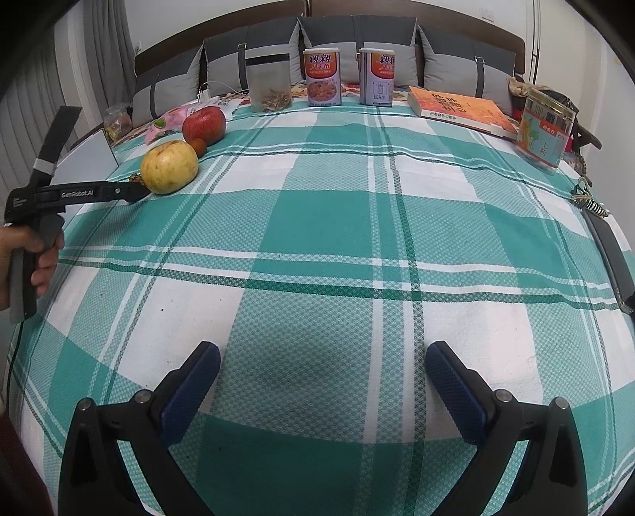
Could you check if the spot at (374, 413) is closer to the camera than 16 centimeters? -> Yes.
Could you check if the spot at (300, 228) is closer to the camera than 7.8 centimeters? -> No.
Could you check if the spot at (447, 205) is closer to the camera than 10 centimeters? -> No.
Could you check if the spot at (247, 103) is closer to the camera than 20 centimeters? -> No.
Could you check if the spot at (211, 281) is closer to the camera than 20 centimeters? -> Yes.
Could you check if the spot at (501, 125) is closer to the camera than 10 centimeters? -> No.
